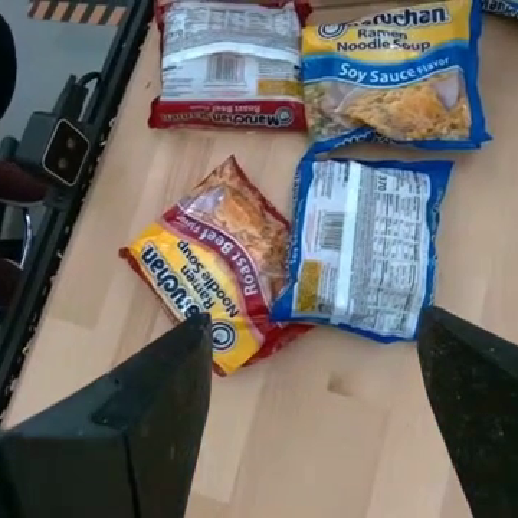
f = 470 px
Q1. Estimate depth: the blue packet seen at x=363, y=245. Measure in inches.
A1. 12.6 inches.

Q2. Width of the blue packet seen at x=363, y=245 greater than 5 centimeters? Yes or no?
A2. Yes

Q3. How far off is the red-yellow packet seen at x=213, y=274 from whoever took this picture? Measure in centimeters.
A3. Its depth is about 33.0 centimeters.

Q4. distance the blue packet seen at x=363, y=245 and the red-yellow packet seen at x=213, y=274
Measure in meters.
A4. roughly 0.105 meters

